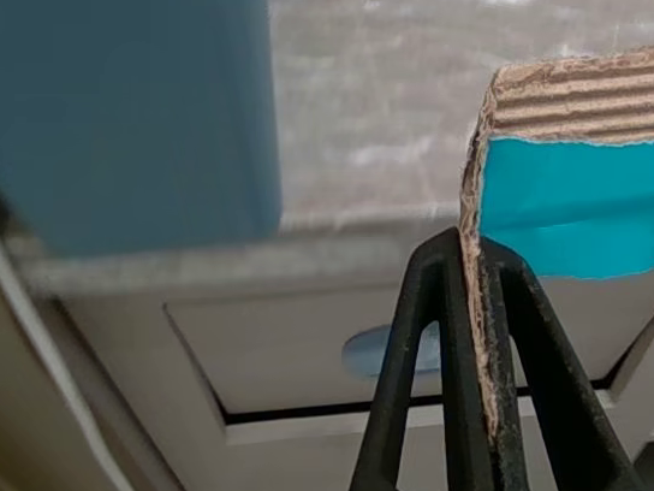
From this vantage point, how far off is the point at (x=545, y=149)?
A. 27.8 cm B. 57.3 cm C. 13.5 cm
C

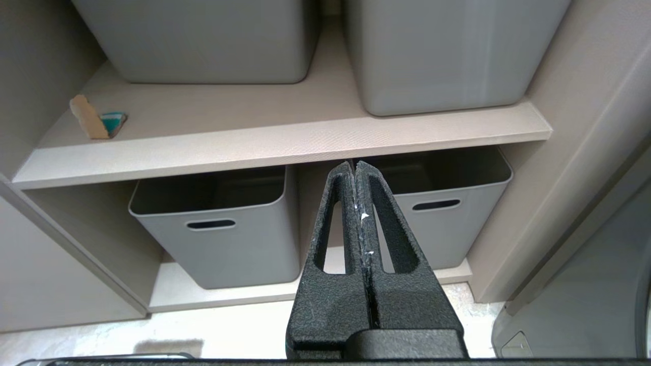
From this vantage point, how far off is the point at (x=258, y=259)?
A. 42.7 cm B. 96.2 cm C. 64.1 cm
C

